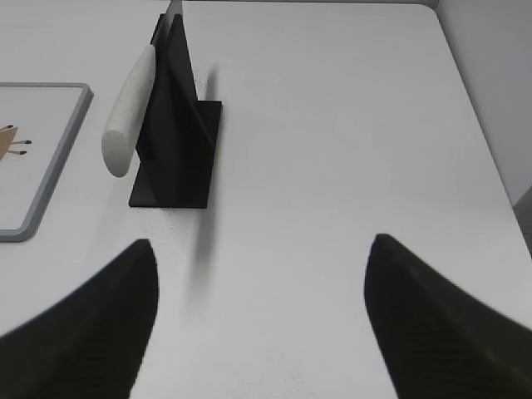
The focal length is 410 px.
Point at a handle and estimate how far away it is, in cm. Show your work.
Pixel: (129, 109)
Endpoints: (114, 104), (145, 114)
Size in pixels = √((145 − 114)² + (114 − 104)²) = 33 px
Physical size ≈ 2.3 cm
Depth = focal length × physical size / size in pixels = 410 × 2.3 / 33 = 28.6 cm
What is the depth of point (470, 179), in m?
0.428
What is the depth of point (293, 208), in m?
0.409
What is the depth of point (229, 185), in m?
0.426
